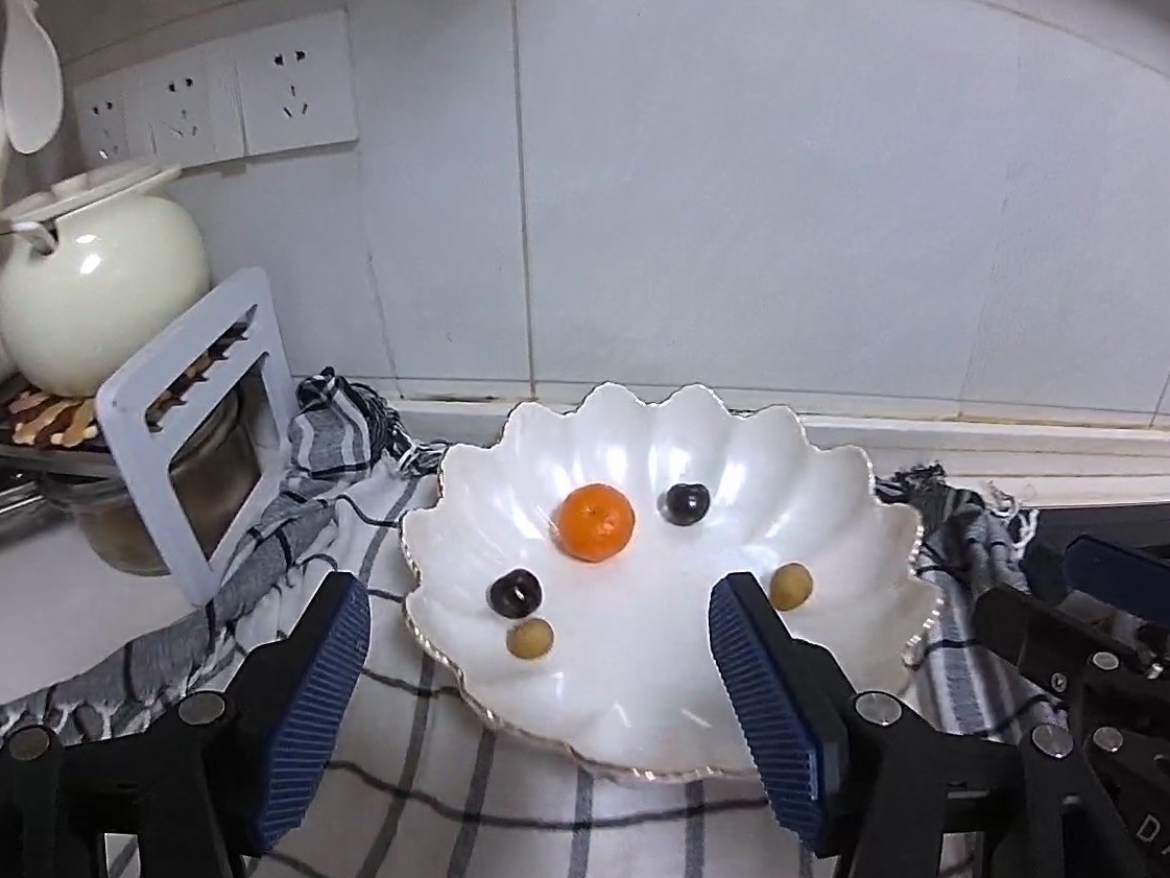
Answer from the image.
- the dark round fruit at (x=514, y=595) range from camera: 34.1 cm.
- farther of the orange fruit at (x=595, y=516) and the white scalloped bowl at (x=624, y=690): The orange fruit.
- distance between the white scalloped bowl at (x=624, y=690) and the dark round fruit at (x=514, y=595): 7.9 cm.
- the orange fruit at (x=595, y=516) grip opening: 4.8 cm.
